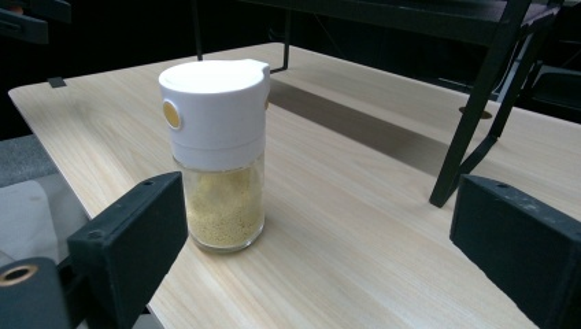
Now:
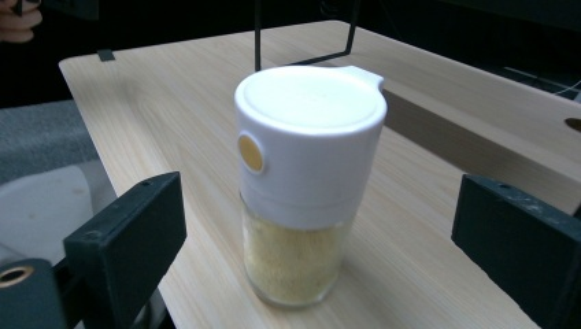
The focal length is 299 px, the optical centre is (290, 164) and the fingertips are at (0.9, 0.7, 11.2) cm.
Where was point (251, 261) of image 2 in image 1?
[189, 214]
